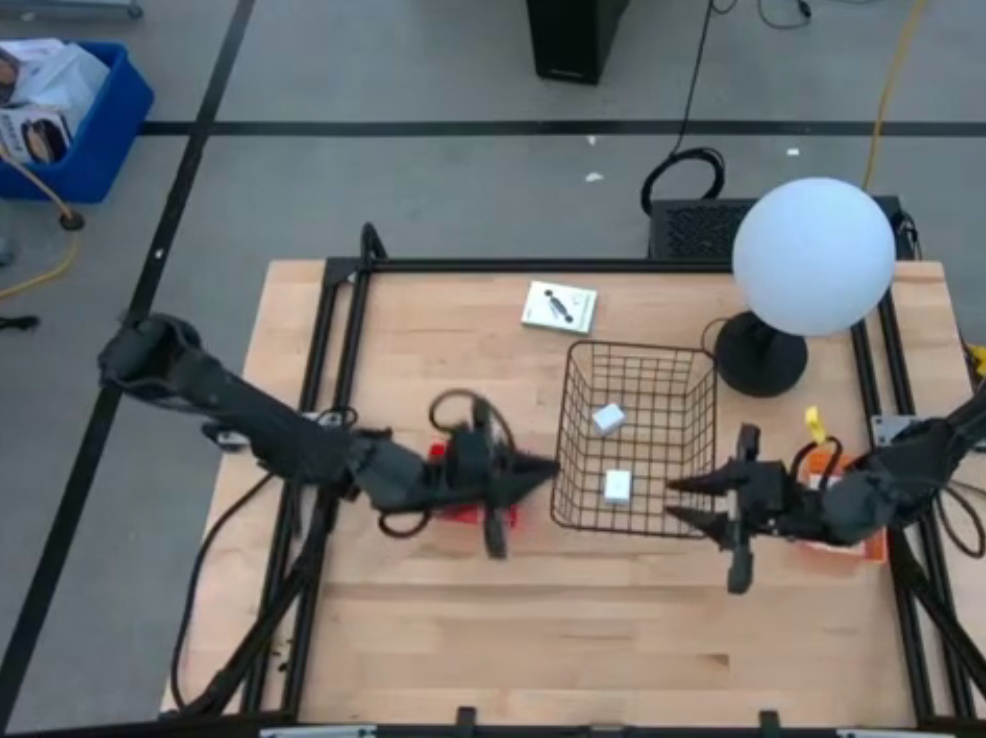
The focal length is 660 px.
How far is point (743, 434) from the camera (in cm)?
72.9
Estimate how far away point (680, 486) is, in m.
0.729
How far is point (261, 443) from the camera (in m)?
0.865
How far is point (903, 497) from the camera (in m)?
0.687
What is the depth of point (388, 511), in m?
0.725
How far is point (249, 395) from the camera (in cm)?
69.6
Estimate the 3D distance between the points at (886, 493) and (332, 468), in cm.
56.7
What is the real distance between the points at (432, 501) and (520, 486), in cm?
9.6
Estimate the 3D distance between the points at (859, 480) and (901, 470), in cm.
10.3
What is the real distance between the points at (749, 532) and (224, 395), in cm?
56.3
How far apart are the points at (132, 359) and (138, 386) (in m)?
0.036
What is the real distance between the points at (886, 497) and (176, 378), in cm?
70.3
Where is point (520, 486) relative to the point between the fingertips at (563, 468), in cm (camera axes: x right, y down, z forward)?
-4.7, 1.6, -3.2
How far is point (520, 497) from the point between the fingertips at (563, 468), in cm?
6.0
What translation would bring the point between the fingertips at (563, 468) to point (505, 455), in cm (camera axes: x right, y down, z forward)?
-6.4, -1.8, -2.5
